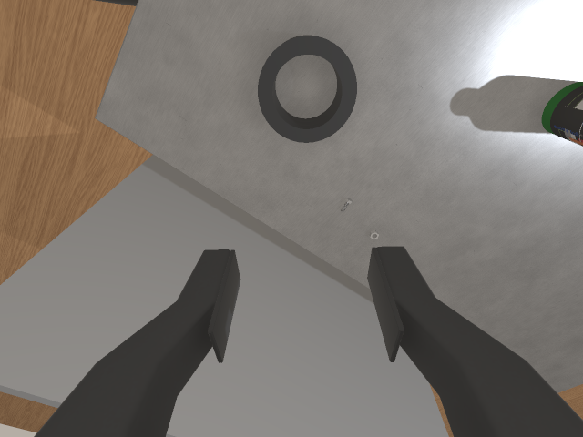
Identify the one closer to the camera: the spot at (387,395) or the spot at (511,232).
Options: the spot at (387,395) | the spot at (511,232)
the spot at (511,232)
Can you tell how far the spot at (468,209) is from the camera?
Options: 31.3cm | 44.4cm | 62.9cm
44.4cm
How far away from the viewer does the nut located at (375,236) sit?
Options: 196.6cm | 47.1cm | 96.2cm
47.1cm
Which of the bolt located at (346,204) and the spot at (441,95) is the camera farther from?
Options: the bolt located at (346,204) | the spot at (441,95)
the bolt located at (346,204)
